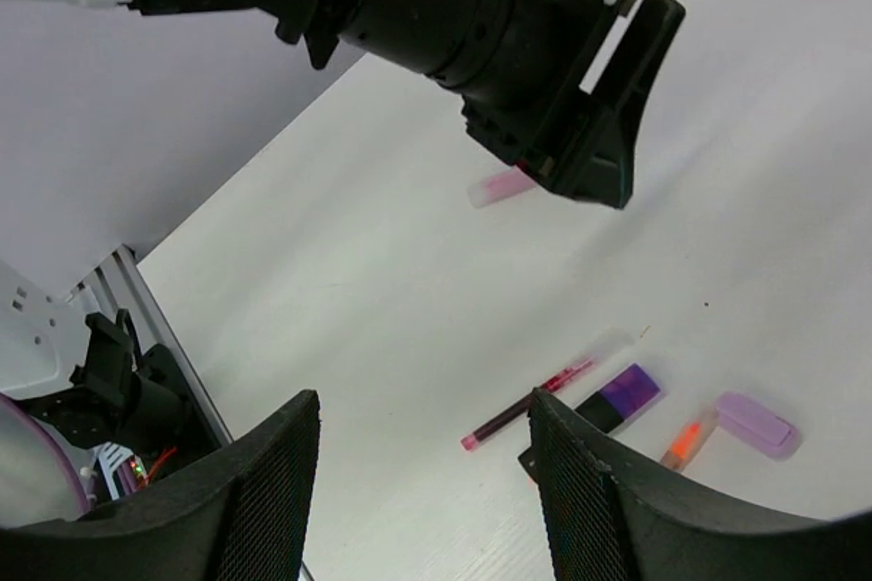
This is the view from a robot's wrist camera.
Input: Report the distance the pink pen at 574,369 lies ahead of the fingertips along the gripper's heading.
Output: 159 mm.
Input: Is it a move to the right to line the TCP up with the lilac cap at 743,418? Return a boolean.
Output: True
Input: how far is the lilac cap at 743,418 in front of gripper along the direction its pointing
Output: 96 mm.
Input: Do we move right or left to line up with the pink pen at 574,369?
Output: Right.
